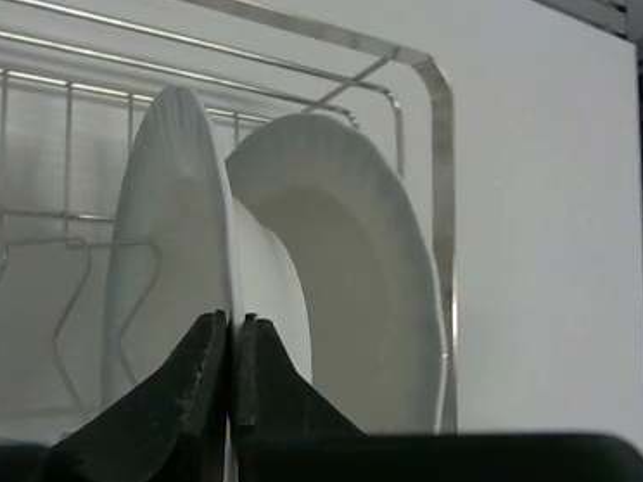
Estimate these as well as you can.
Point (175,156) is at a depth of 19.8 cm.
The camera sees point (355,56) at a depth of 45.0 cm.
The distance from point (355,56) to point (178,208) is 28.3 cm.
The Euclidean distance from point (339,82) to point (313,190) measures 20.1 cm.
